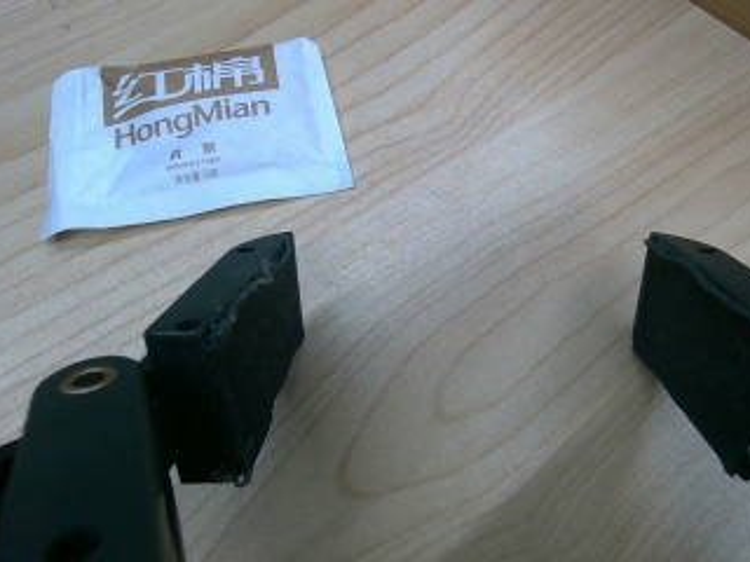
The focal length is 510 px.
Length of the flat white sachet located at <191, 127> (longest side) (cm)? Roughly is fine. 7
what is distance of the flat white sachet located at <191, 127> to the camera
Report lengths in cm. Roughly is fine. 12
